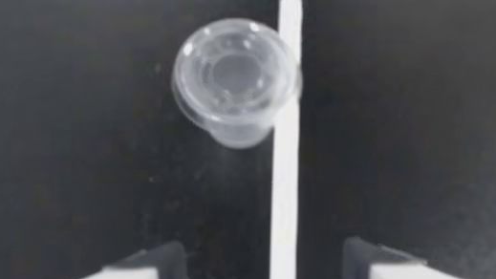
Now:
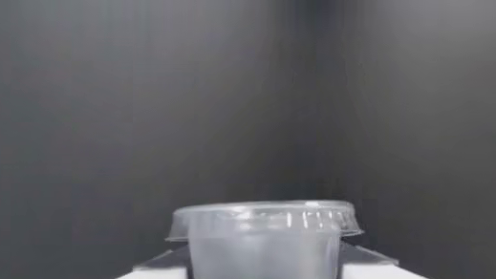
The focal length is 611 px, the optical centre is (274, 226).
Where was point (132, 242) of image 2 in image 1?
[118, 26]
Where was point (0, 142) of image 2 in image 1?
out of view
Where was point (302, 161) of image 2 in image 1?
out of view
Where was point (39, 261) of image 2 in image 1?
[39, 43]
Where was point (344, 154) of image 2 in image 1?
out of view
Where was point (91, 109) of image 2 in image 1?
out of view
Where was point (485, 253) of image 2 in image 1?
[426, 32]
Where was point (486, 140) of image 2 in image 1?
out of view
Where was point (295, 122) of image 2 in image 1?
out of view
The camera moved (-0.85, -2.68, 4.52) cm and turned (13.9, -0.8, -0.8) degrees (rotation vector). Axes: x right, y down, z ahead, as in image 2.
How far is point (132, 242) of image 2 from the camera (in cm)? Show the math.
Same point in image 1: (118, 26)
Lens distortion: small
With the camera's turn undone = (118, 26) rotated by (-13.9, 0.8, 0.8) degrees = (136, 179)
Shift in y = 179 − 242 = -63 px
Pixels from centre = 179 − 226 = -47 px
Depth = (focal length × move down − pixels from centre × move ahead) ÷ shift = (611 × (-2.68) − (-47) × 4.52) ÷ (-63) = (-1637.48 − (-212.44)) ÷ (-63) = -1425.04 ÷ (-63) = 22.6 cm
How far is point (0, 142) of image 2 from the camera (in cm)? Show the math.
Same point in image 1: out of view, so can't triangulate
Depth by eye ≈ 23.1 cm
